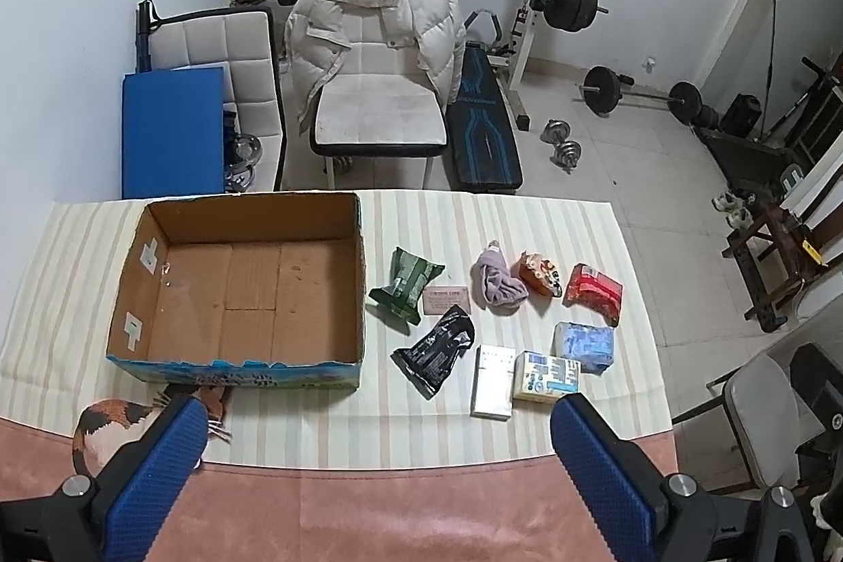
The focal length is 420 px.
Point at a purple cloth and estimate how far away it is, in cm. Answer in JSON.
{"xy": [497, 281], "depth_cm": 61.2}
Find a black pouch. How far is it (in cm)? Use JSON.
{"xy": [436, 348], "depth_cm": 57.3}
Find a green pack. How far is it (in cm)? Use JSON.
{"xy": [405, 283], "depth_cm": 58.7}
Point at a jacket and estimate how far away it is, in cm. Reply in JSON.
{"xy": [320, 39], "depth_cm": 123.5}
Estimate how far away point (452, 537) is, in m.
0.457
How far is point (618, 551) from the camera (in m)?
0.068
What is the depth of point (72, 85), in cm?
67.8
